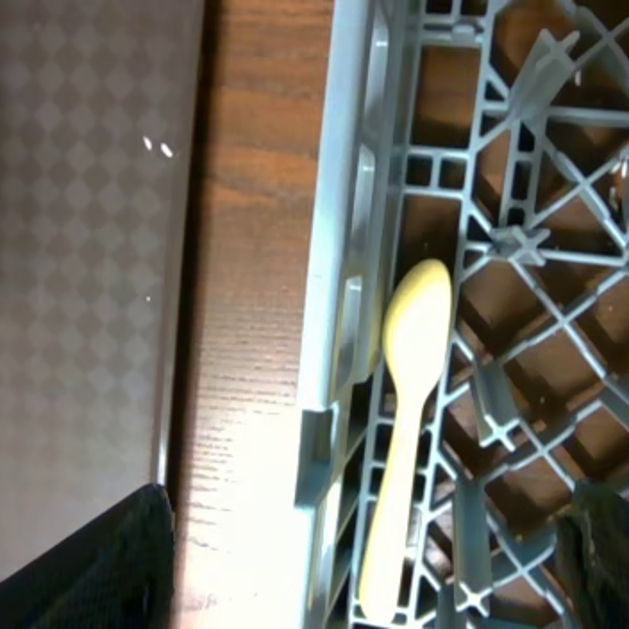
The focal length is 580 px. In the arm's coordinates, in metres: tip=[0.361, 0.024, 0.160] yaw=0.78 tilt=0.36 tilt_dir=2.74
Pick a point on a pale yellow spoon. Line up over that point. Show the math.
Pale yellow spoon: at (419, 315)
Where the gripper would land: (409, 378)
Offset right in the picture ≈ 0.003 m
Offset up in the picture ≈ 0.025 m
Picture right, in the arm's axes = (cos(yaw), sin(yaw)) = (cos(0.78), sin(0.78)) = (0.711, 0.703)
Picture up, in the arm's axes = (-sin(yaw), cos(yaw)) = (-0.703, 0.711)
Move = offset right × picture right + offset up × picture up = 0.003 × (0.711, 0.703) + 0.025 × (-0.703, 0.711) = (-0.015, 0.020) m
New position = tip + move = (0.361, 0.024) + (-0.015, 0.020) = (0.346, 0.044) m
Distance to move = √((-0.015)² + 0.020²) = 0.025 m
Lined up before moving (within 0.02 m)? 0.025 ≥ 0.02, so no
